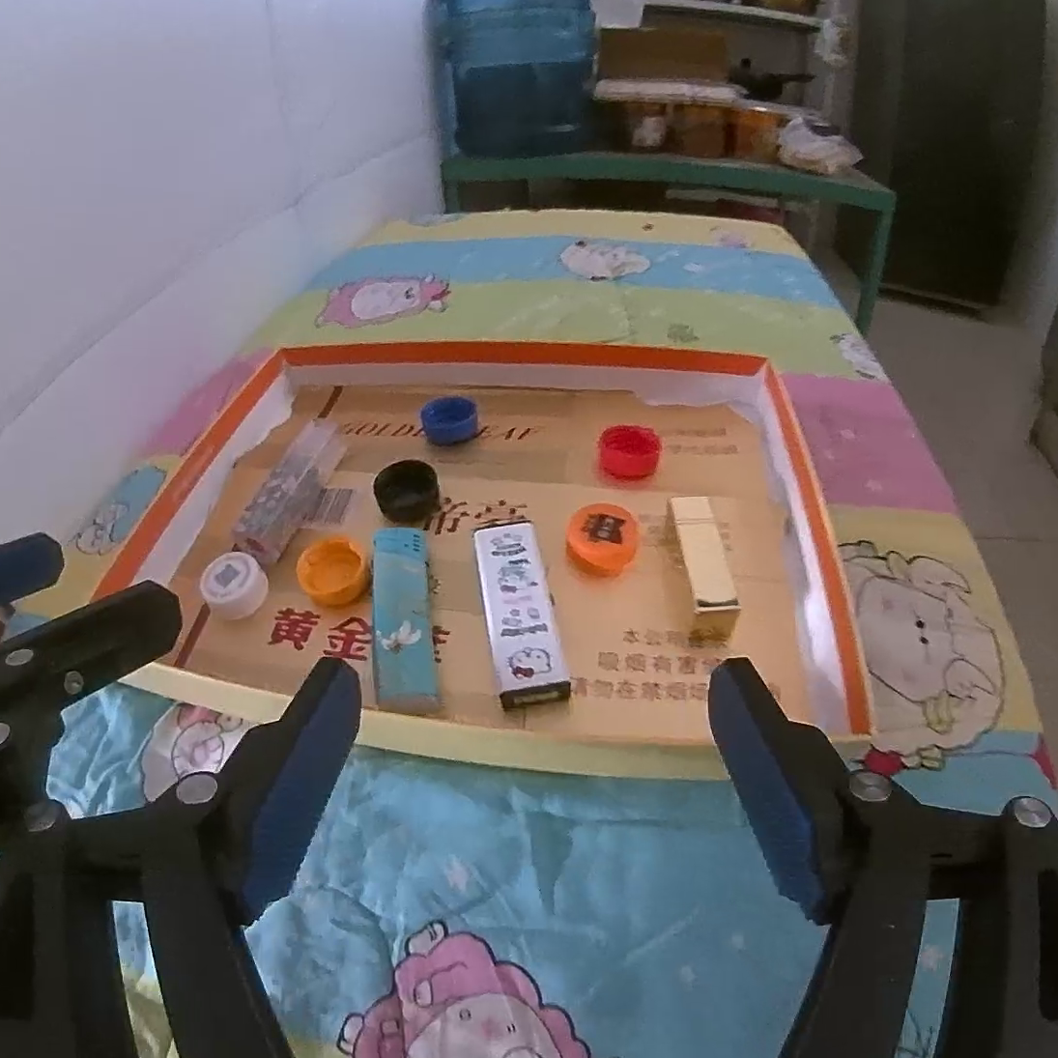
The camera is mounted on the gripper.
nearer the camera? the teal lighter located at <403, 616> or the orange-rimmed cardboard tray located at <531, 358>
teal lighter
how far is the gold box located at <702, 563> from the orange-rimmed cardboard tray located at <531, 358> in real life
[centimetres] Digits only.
16.8
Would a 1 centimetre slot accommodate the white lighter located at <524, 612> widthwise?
No.
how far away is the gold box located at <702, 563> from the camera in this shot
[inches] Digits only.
8.8
